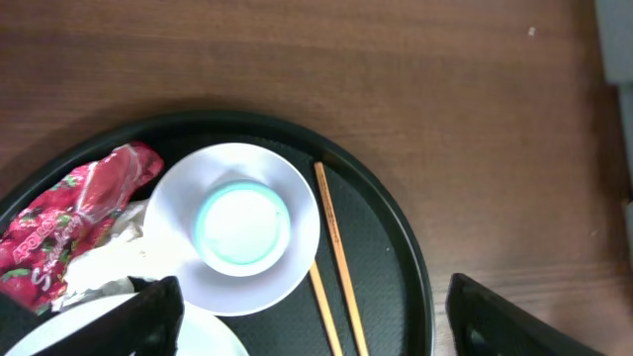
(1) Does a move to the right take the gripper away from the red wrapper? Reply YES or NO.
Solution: YES
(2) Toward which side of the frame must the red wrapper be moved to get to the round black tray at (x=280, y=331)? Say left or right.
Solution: right
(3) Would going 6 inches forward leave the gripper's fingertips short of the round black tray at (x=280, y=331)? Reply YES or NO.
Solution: NO
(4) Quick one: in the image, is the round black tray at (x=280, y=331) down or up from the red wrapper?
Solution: down
